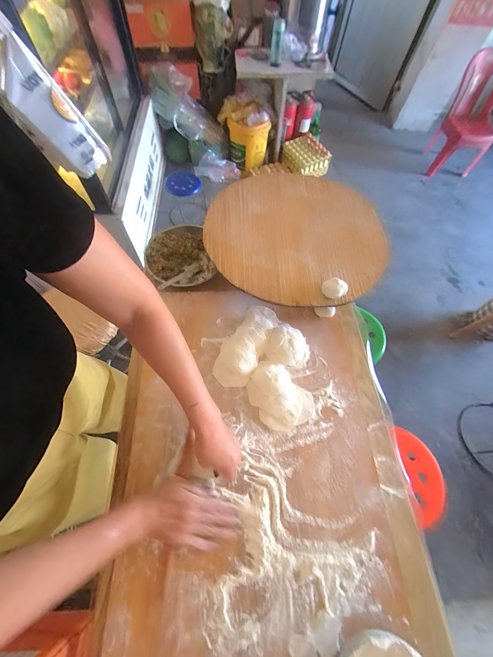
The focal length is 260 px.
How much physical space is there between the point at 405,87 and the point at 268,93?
96.4 centimetres

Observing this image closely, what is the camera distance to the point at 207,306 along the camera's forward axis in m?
0.68

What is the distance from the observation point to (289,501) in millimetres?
493

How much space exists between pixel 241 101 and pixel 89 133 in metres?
1.42

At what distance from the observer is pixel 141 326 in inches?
14.40

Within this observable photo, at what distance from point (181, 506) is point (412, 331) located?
59.56 inches

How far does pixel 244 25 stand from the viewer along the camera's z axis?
1.49m

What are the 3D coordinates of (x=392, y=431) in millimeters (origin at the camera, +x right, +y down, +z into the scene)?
(329, 231, 578)

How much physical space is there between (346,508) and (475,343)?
1445mm

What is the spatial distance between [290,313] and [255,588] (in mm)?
540

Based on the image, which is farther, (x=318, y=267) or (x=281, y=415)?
(x=318, y=267)

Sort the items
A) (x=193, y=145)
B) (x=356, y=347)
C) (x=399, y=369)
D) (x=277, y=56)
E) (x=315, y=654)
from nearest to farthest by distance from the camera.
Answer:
1. (x=315, y=654)
2. (x=356, y=347)
3. (x=399, y=369)
4. (x=277, y=56)
5. (x=193, y=145)

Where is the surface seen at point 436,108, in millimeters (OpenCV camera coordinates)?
(1303, -1513, 1764)

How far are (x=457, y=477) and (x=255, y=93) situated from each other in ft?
7.99

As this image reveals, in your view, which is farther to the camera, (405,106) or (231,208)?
(405,106)

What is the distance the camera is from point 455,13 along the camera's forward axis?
1.26 m

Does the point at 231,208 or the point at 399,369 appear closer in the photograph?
the point at 231,208

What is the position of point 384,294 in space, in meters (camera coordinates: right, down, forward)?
(0.845, -0.207, 1.575)

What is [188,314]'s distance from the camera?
0.67 metres

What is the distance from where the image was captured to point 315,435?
0.55 m

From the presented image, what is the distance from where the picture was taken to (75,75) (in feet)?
4.24

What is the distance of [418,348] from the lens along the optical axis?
142.2 centimetres

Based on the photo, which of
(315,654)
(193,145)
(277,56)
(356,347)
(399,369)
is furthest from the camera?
(193,145)
